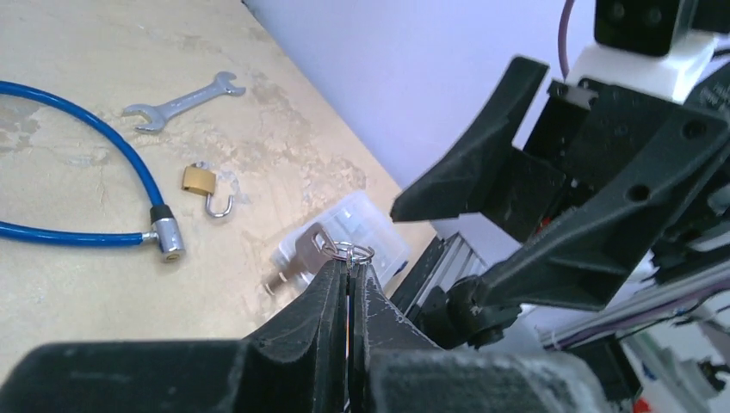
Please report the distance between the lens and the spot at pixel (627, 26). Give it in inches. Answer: 7.3 in.
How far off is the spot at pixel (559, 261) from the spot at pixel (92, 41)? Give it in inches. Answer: 23.7 in.
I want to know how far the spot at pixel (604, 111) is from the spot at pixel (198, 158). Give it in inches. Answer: 18.0 in.
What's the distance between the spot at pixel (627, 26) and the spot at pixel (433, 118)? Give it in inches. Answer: 22.3 in.
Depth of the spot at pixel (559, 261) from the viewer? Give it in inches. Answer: 6.4 in.
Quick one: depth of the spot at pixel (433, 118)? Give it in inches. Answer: 29.4 in.
